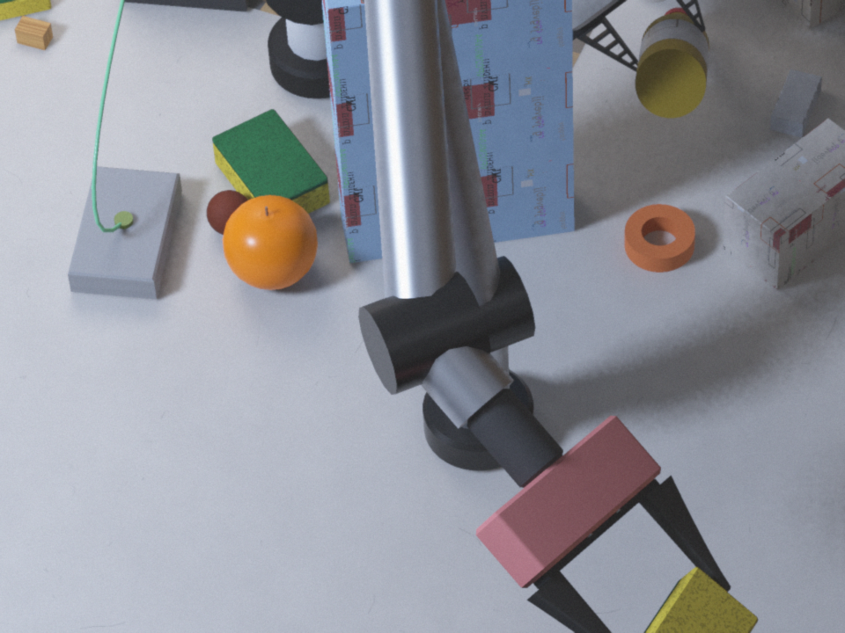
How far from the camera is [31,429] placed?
3139mm

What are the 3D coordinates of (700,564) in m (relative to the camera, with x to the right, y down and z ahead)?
(0.206, 0.185, 2.779)

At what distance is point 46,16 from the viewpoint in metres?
3.426

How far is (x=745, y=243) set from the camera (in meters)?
3.193

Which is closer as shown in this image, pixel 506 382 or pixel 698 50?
pixel 506 382

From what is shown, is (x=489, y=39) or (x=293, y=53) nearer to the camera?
(x=489, y=39)

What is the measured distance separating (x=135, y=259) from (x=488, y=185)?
310 mm

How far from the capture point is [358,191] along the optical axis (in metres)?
3.160

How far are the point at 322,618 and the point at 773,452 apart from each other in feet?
1.320

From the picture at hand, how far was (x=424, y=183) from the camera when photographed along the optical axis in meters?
2.759

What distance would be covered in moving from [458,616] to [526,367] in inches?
10.11

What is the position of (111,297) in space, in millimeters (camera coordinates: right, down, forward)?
(-268, -16, 3222)

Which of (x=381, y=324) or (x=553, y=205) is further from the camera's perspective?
(x=553, y=205)

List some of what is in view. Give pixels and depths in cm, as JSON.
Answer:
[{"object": "sponge", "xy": [270, 162], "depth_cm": 326.3}]

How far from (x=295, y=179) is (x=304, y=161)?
0.022 m

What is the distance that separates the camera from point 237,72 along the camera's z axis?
3.375 metres

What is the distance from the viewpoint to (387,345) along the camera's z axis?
8.941 ft

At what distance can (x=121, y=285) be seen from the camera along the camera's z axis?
3.206 metres
